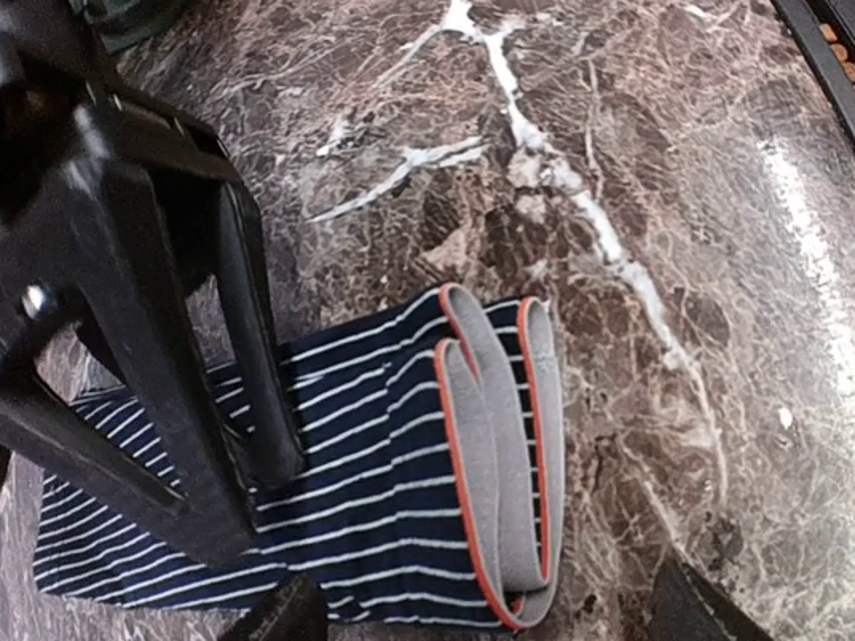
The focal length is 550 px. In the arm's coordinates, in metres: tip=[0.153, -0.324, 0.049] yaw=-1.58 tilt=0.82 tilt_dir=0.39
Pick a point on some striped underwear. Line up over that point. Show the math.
Striped underwear: at (421, 511)
Where the gripper would land: (533, 577)
Offset right in the image ~ -0.022 m
Offset up in the image ~ 0.017 m
Image right, in the arm's axes = (cos(yaw), sin(yaw)) = (cos(-1.58), sin(-1.58)) = (-0.009, -1.000)
Image up, in the arm's axes = (-sin(yaw), cos(yaw)) = (1.000, -0.009)
Move = offset right * image right + offset up * image up = -0.022 * (-0.009, -1.000) + 0.017 * (1.000, -0.009) = (0.017, 0.022) m
Goal = tip + move = (0.153, -0.324) + (0.017, 0.022) = (0.170, -0.302) m
Distance to move = sqrt(0.017**2 + 0.022**2) = 0.028 m
Lined up to begin with (within 0.02 m)? 0.028 >= 0.02, so no
